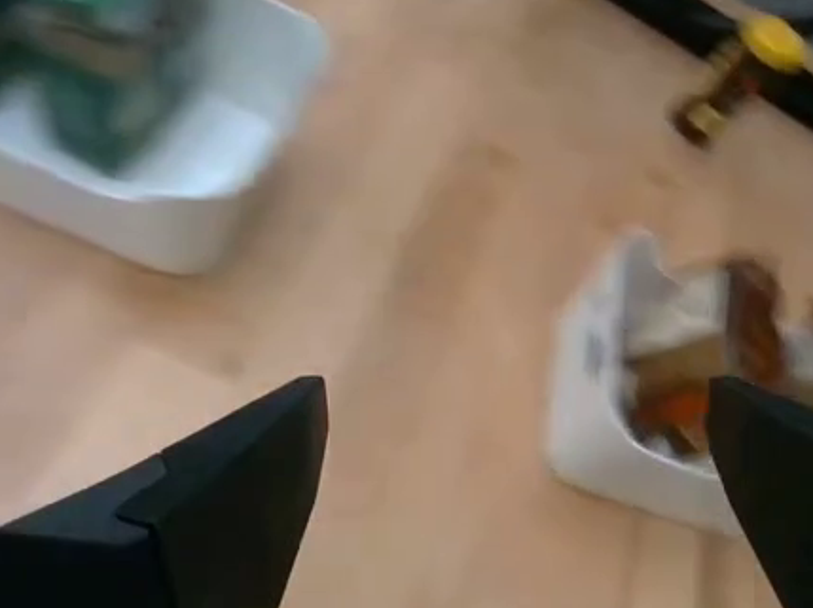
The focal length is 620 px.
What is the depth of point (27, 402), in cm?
26.3
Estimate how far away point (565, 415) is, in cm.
33.4
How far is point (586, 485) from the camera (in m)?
0.338
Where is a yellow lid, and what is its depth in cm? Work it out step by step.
Location: (774, 40)
Opposite edges: (750, 19), (799, 67)
Apparent size = sqrt((799 - 750)**2 + (67 - 19)**2) = 69 px
True size ~ 5.5 cm
Distance = focal length * true size / apparent size = 620 * 5.5 / 69 = 49.4 cm
